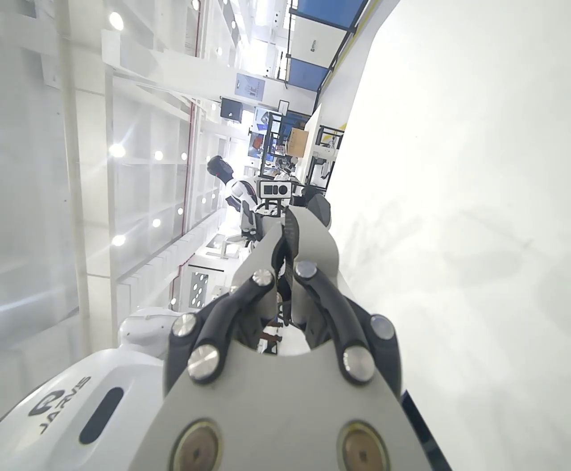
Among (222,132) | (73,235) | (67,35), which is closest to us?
(67,35)

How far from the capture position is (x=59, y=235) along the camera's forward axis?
121.98 inches

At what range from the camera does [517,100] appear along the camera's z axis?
0.168 m

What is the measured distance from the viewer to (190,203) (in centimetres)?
552.5

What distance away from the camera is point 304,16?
2.668 metres

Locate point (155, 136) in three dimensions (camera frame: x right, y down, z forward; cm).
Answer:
(-283.0, -188.5, 425.1)

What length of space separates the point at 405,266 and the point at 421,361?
0.101m

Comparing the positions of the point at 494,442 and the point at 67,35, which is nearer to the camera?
the point at 494,442

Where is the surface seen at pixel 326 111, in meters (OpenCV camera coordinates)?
(0.672, -1.971, 3.507)

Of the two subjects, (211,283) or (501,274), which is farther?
(211,283)

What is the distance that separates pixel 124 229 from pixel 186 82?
9.954 ft

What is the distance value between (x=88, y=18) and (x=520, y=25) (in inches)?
177.09

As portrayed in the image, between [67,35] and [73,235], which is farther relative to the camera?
[73,235]

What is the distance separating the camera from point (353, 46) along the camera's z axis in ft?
8.601

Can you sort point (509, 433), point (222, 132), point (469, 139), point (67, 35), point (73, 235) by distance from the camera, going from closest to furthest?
point (509, 433) → point (469, 139) → point (67, 35) → point (73, 235) → point (222, 132)

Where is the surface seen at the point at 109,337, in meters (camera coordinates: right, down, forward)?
(-3.543, 2.230, 3.894)

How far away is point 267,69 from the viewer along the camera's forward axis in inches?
187.14

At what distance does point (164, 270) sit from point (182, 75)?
4172 mm

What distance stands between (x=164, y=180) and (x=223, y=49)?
11.288 feet

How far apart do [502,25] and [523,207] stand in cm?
18.5

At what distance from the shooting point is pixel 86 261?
3550 millimetres

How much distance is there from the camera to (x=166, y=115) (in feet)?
14.362

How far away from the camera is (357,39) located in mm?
2501
